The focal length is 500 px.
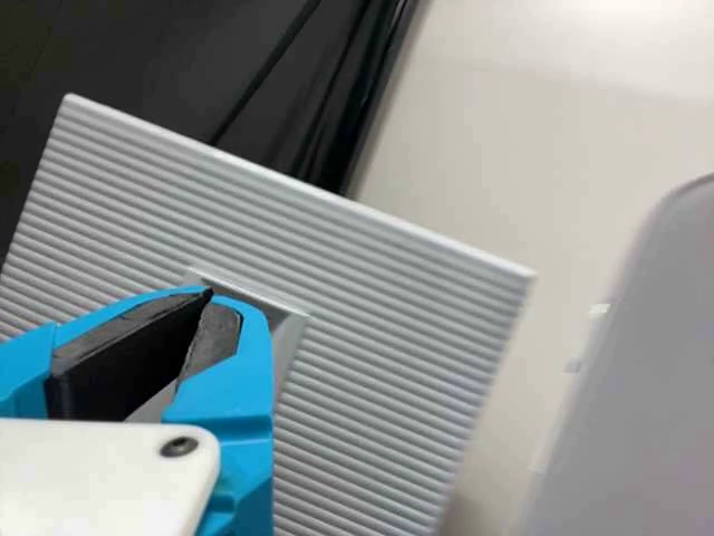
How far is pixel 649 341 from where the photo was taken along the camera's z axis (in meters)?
0.201

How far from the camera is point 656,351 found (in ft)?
0.655
